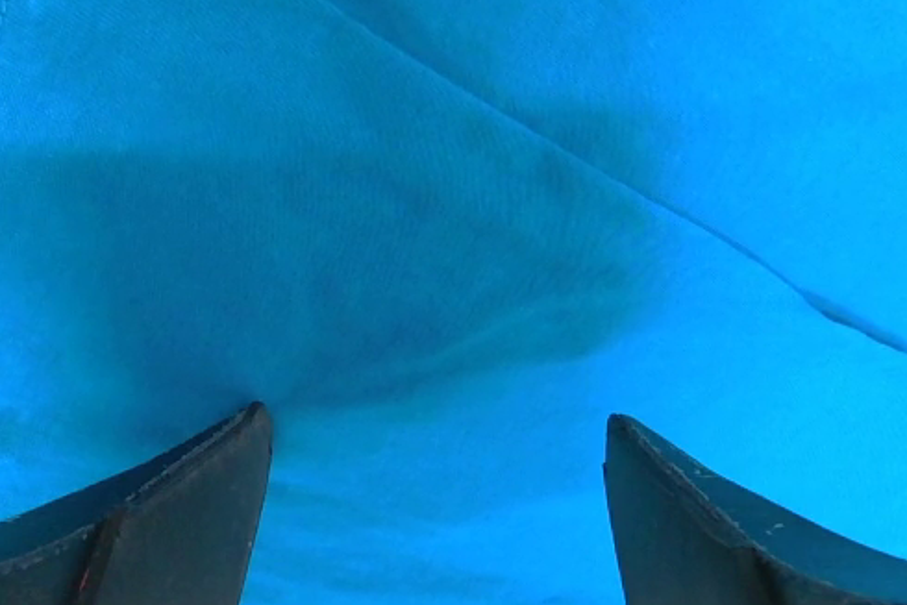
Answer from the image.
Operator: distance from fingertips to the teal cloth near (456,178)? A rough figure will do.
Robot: 5 cm
